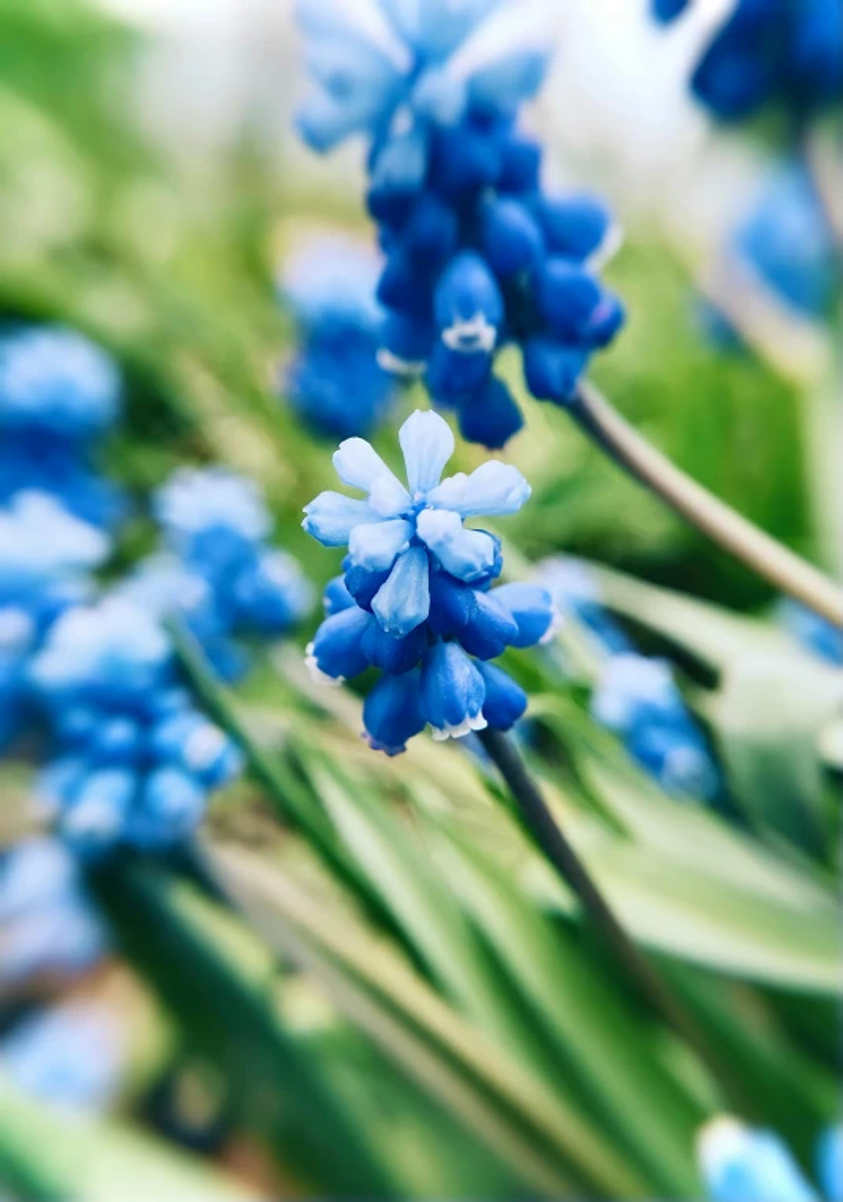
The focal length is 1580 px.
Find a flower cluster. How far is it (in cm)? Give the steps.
Location: (424, 591)
Endpoints: (408, 418), (443, 736)
Size in the image = sqrt((443 - 408)**2 + (736 - 418)**2) = 320 px
Actual size ~ 2.2 cm
Depth = focal length * actual size / size in the image = 1580 * 2.2 / 320 = 10.9 cm
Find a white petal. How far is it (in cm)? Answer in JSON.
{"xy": [426, 449], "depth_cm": 10.4}
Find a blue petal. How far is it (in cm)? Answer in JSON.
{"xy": [482, 492], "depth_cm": 10.3}
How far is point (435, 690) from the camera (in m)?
0.108
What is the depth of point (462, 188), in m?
0.141
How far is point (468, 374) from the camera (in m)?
0.137
